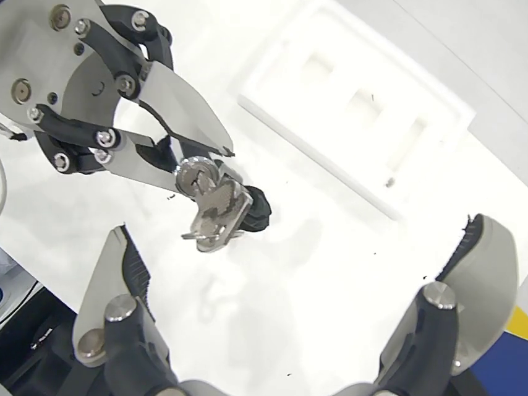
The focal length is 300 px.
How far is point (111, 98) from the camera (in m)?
0.164
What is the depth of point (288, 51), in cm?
42.2
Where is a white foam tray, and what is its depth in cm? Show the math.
Position in the image: (341, 93)
Opposite edges: (273, 42), (438, 166)
Apparent span = √((438 − 273)² + (166 − 42)²) = 206 px
True span ≈ 30.3 cm
Distance = focal length × true span ÷ apparent span = 300 × 30.3 ÷ 206 = 44.1 cm
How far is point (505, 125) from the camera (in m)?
1.149
